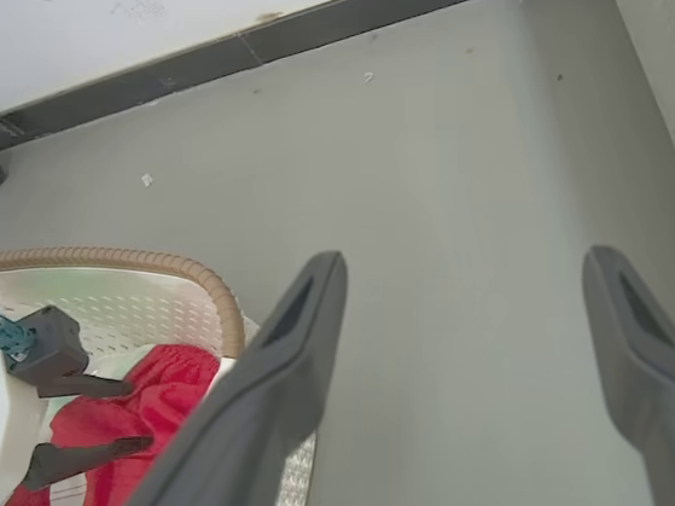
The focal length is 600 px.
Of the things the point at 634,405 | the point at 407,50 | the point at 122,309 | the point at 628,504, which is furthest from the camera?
the point at 407,50

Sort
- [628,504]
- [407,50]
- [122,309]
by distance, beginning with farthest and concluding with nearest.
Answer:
[407,50] > [122,309] > [628,504]

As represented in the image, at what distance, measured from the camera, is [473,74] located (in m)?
0.509

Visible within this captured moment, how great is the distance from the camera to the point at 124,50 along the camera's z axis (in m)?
0.608

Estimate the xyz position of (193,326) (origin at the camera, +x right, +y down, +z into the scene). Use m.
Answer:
(-0.095, 0.050, 0.423)

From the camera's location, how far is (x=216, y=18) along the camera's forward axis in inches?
22.59

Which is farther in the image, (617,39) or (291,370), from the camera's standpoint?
(617,39)

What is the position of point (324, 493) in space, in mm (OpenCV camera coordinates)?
(-8, 161, 405)

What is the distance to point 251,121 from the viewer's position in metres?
0.587

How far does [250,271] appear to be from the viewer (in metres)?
0.511

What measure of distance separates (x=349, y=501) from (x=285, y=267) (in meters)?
0.190

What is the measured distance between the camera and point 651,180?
40.2 centimetres

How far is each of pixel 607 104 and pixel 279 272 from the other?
0.970ft

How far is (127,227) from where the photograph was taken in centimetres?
58.9

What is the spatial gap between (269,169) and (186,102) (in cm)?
14.9

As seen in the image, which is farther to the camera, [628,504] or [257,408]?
[628,504]

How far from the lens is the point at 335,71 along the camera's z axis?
22.60 inches

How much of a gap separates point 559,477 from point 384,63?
38.6cm

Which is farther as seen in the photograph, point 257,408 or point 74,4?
point 74,4

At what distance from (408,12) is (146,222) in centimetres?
31.4

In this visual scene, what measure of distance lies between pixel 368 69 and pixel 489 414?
337 mm

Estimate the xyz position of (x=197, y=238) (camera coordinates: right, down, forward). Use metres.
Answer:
(-0.120, -0.012, 0.550)

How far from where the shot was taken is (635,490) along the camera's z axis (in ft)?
1.074
